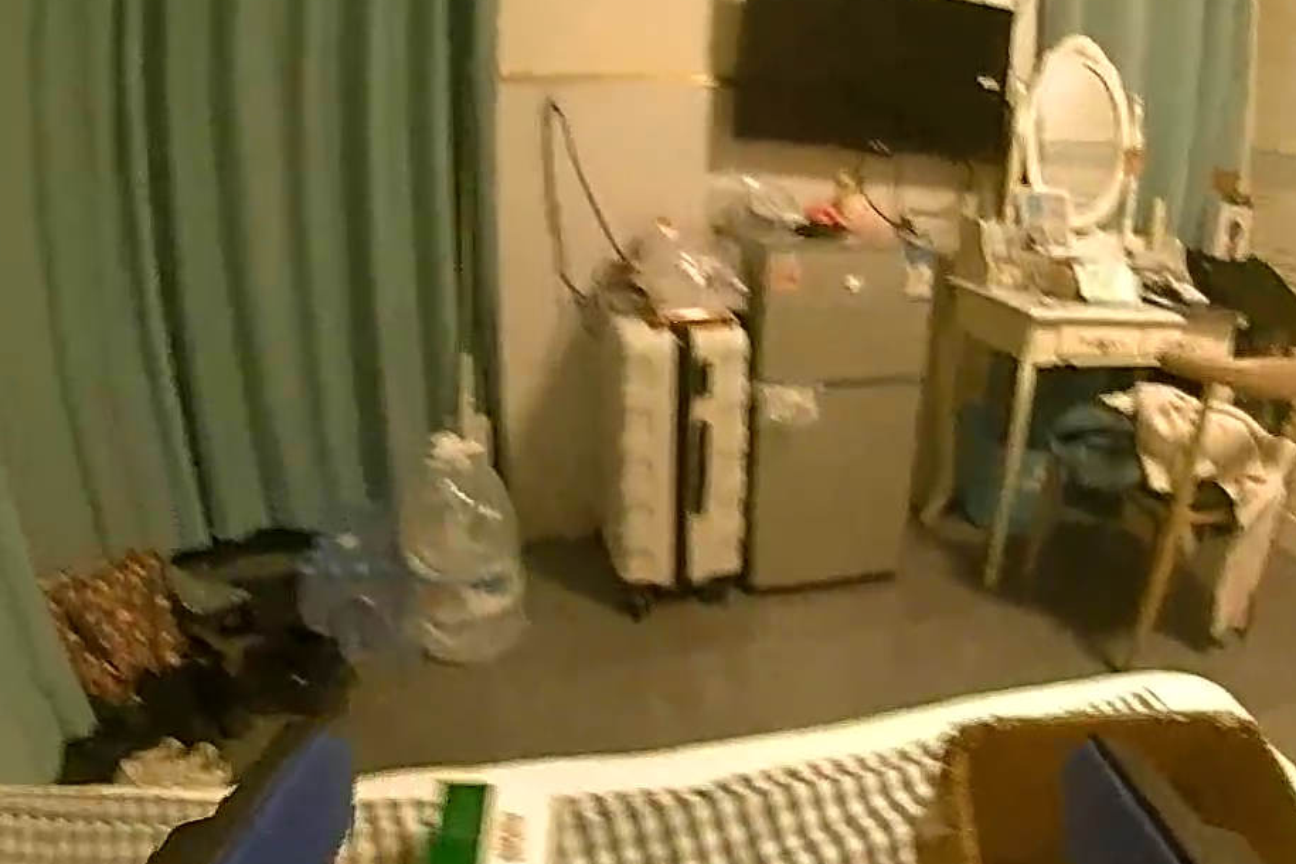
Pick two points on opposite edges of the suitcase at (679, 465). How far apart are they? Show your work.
Real span: about 29.5 cm
Endpoints: (606, 465), (747, 465)
Span in pixels = 747 - 606 = 141 px
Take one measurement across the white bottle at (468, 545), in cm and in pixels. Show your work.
Real span: about 22.8 cm
Endpoints: (405, 552), (519, 540)
Span in pixels = sqrt((519 - 405)^2 + (552 - 540)^2) = 115 px
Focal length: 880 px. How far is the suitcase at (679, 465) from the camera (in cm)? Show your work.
Depth = focal length * real span / span in pixels = 880 * 29.5 / 141 = 184.1 cm
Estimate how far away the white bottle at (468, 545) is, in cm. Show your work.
Depth = focal length * real span / span in pixels = 880 * 22.8 / 115 = 174.5 cm
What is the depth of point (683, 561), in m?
1.920
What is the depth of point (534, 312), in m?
2.026
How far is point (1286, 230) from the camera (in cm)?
211.8
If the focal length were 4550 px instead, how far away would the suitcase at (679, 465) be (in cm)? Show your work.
Depth = focal length * real span / span in pixels = 4550 * 29.5 / 141 = 952.0 cm
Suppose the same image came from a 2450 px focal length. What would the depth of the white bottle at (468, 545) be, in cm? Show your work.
Depth = focal length * real span / span in pixels = 2450 * 22.8 / 115 = 485.7 cm
